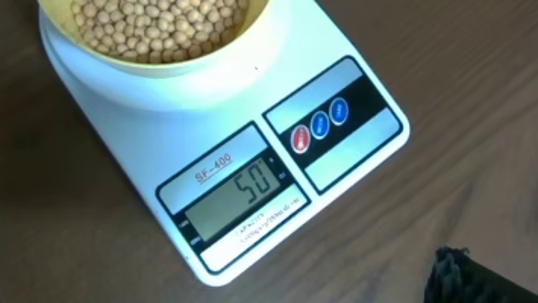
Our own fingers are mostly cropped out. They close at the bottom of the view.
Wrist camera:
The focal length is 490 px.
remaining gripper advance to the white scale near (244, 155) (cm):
16.3
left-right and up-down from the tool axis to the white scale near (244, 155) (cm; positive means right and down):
[1.9, 6.6]
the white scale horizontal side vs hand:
right
